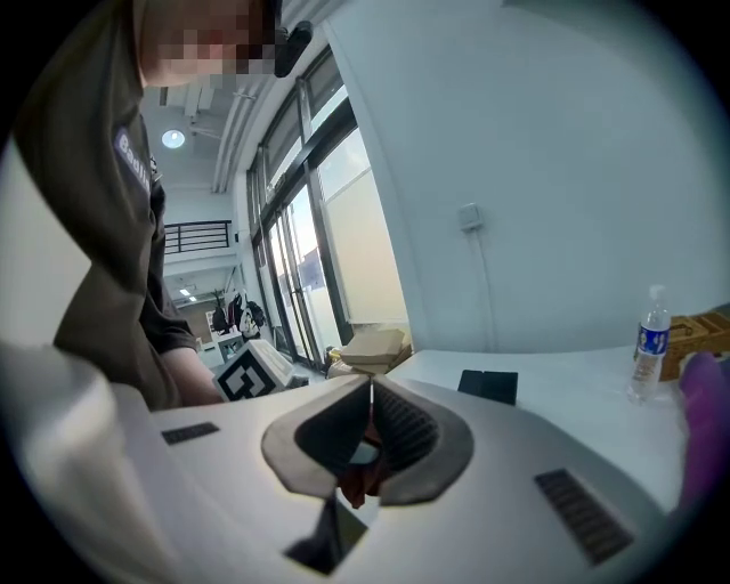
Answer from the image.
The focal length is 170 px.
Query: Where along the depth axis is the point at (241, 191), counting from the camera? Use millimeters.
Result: around 2828 millimeters
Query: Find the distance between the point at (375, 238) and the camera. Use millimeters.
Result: around 1210 millimeters
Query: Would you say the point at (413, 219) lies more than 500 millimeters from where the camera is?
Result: yes
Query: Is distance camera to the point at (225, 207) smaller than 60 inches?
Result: no
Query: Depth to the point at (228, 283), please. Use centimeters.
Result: around 355.4 centimeters
